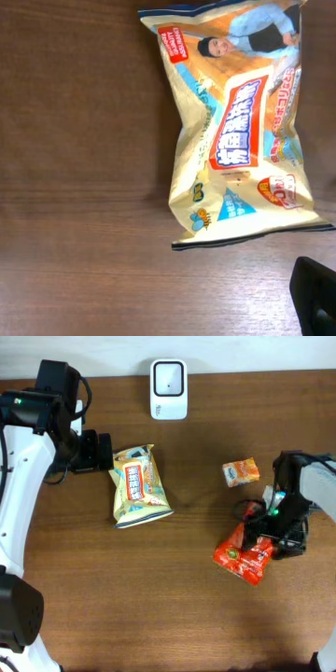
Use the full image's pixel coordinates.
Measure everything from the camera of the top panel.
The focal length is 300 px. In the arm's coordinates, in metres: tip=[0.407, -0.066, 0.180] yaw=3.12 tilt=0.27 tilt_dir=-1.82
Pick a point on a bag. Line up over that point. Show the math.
Bag: pixel (241, 122)
Spot straight below the gripper: (131, 165)
Gap right in the image ≈ 0.090 m
Gap up in the image ≈ 0.042 m
Image right, in the arm's axes = (cos(yaw), sin(yaw)) = (cos(3.12), sin(3.12)) = (-1.000, 0.022)
Image up, in the arm's axes = (-sin(yaw), cos(yaw)) = (-0.022, -1.000)
Move = gap right * image right + gap up * image up = 0.090 * (-1.000, 0.022) + 0.042 * (-0.022, -1.000) = (-0.091, -0.040) m
New position = tip + move = (0.407, -0.066) + (-0.091, -0.040) = (0.316, -0.106) m
Length of the move = sqrt((-0.091)^2 + (-0.040)^2) = 0.099 m
Lined up already (within 0.02 m)? 0.099 >= 0.02, so no
